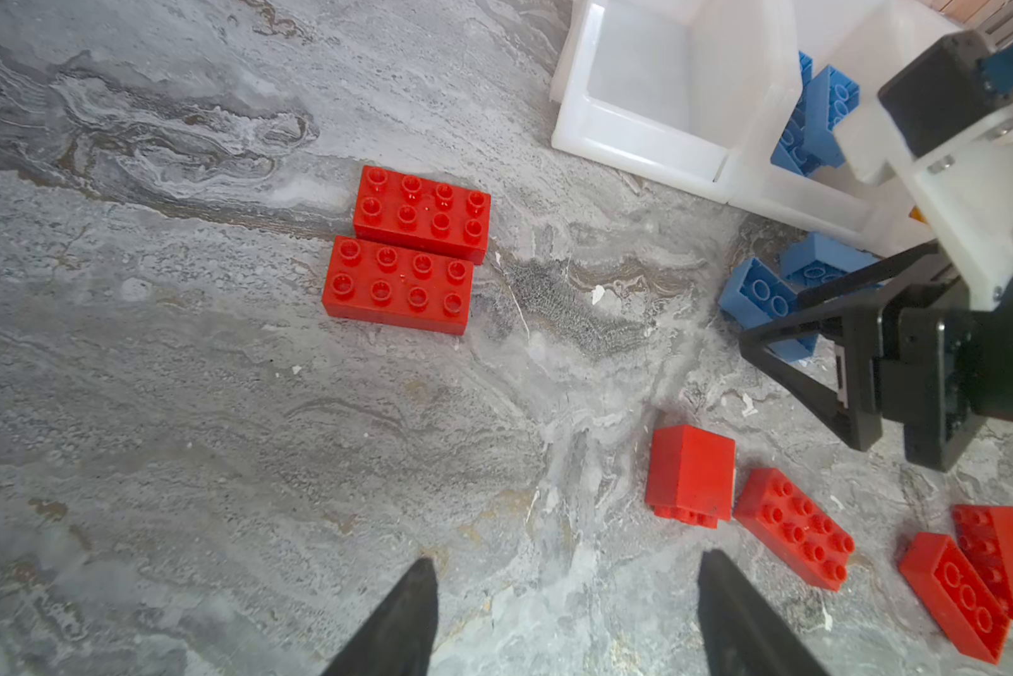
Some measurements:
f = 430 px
The physical width of the tipped red cube at 690,469 comes out to 43 millimeters.
The marble table at 170,404 lies at roughly 176 millimeters from the camera.
